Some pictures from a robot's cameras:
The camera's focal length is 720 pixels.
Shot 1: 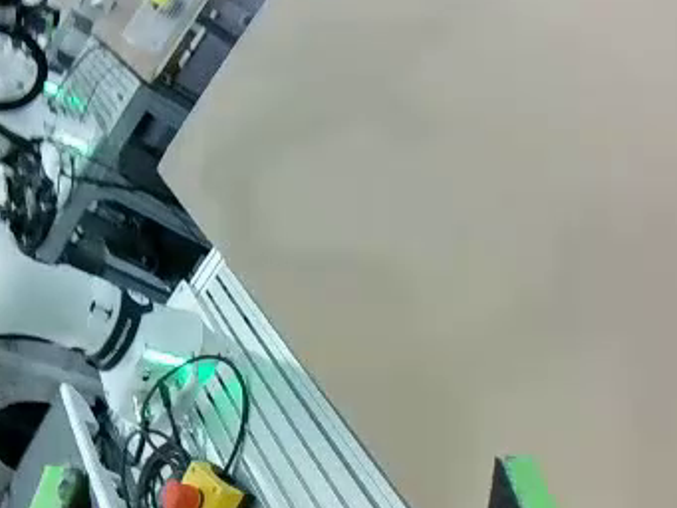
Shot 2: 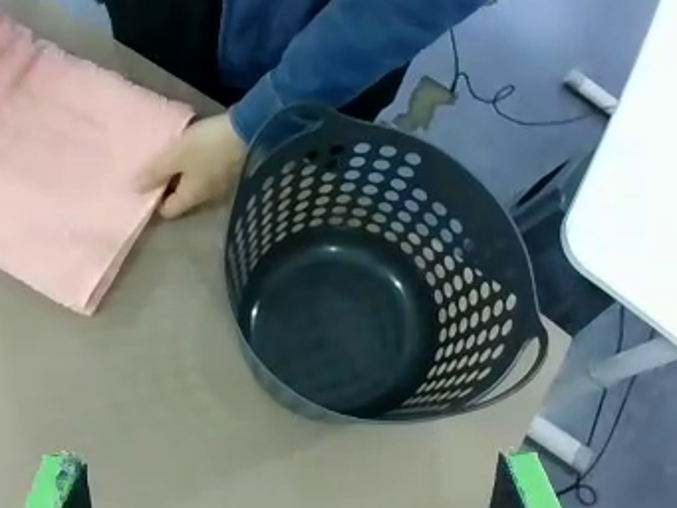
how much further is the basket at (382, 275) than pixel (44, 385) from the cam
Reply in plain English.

0.103 meters farther.

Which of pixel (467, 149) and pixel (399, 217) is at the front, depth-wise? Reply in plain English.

Pixel (399, 217) is the nearer one.

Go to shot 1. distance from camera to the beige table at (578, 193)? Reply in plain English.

0.531 meters.

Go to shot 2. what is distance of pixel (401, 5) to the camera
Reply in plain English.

0.576 meters, roughly.

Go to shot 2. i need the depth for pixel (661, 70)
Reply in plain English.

Maybe 0.980 meters.

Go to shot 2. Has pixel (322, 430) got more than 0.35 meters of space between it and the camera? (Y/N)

Y

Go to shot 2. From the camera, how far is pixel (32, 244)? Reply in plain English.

The depth is 0.680 meters.

